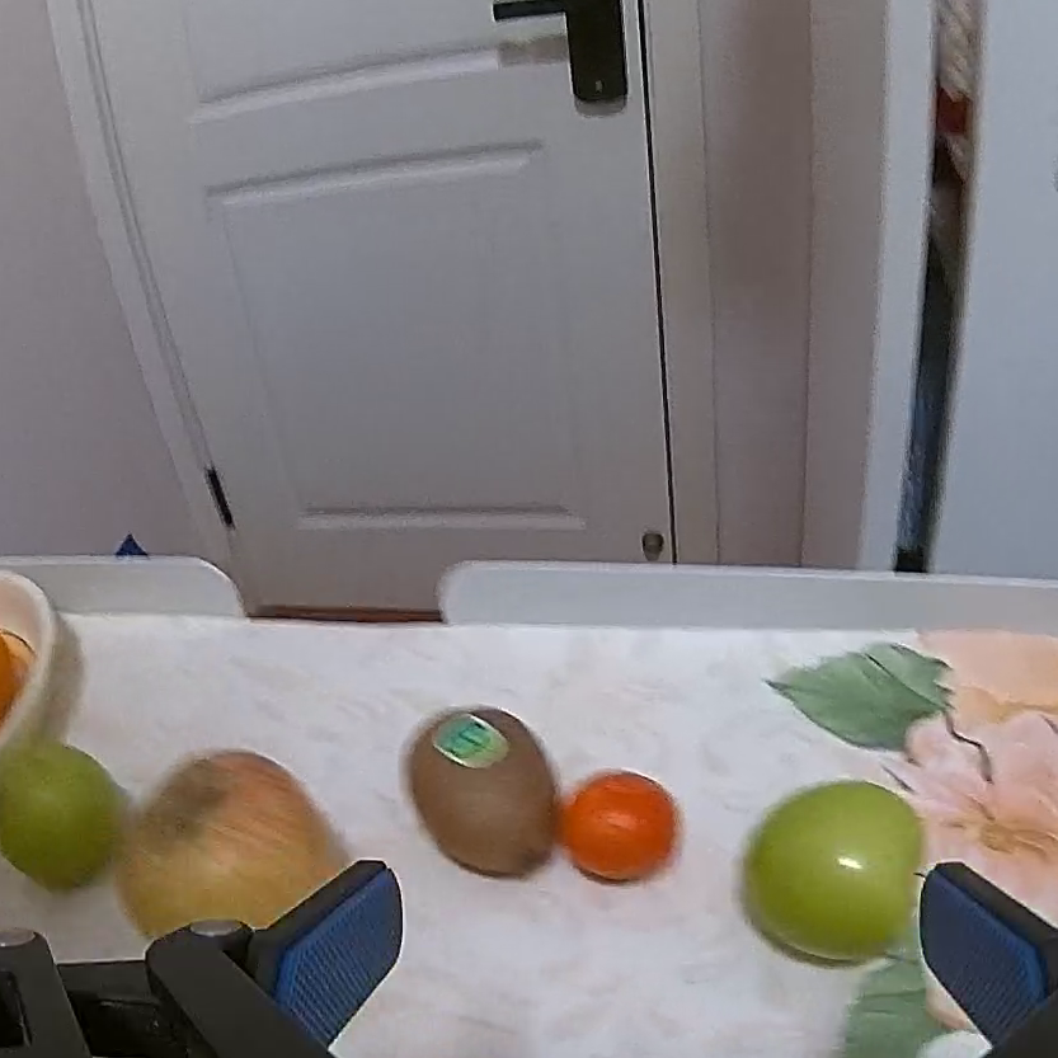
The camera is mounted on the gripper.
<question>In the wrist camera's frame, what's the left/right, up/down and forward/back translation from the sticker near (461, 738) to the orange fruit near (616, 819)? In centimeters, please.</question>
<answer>Right by 5.3 centimeters; down by 2.4 centimeters; back by 1.6 centimeters.</answer>
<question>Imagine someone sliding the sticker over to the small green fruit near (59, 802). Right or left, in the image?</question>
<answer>Left.</answer>
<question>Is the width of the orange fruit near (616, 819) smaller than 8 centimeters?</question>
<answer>Yep.</answer>
